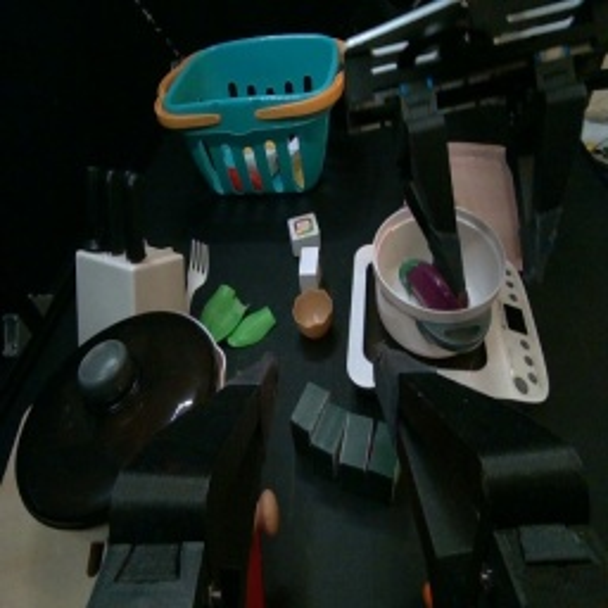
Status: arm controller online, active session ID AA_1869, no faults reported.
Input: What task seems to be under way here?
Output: A robot seems to be handling a toy eggplant in the white pot.
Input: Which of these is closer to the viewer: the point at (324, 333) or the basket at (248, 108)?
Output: point at (324, 333)
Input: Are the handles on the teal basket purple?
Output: No, the basket's handles are orange.
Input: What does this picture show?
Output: Dark gripper fingers reach over a black surface set with toy kitchen items, including a basket, a knife block, a lidded pan, a pot on a toy stove and some small blocks.
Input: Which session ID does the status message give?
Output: The session ID is AA_1869.
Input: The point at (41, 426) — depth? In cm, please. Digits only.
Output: 19.6
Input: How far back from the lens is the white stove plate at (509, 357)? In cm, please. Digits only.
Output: 32.9
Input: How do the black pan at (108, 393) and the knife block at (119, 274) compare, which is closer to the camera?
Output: black pan
